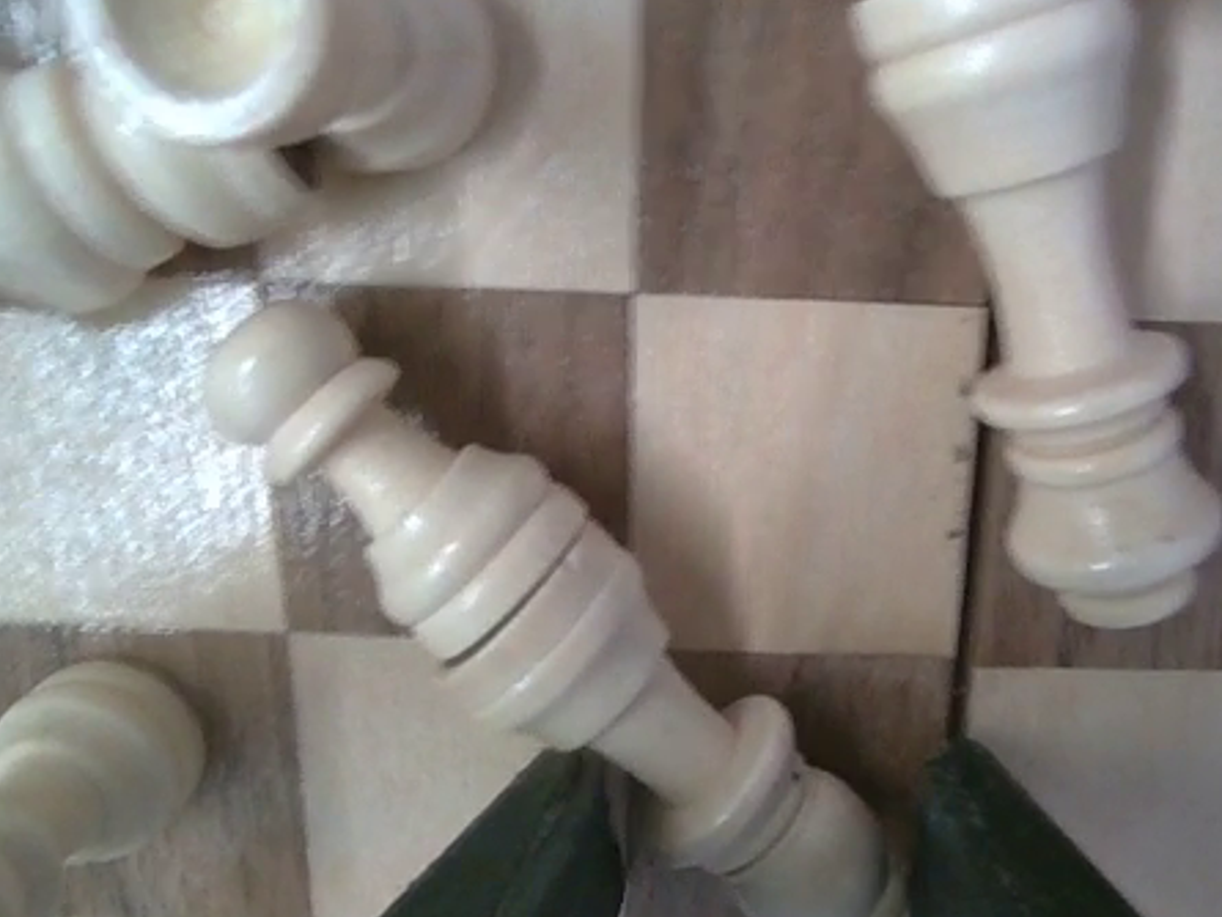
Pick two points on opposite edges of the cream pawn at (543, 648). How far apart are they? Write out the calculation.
Real size ≈ 1.6 cm
Opposite edges: (476, 716), (632, 562)
Apparent size = √((632 − 476)² + (716 − 562)²) = 219 px
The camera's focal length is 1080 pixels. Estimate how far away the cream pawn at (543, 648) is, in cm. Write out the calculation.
Distance = focal length × real size / apparent size = 1080 × 1.6 / 219 = 7.9 cm
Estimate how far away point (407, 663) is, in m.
0.094
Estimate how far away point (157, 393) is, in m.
0.088
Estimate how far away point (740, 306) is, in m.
0.085
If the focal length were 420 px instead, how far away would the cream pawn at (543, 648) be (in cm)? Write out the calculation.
Distance = focal length × real size / apparent size = 420 × 1.6 / 219 = 3.1 cm
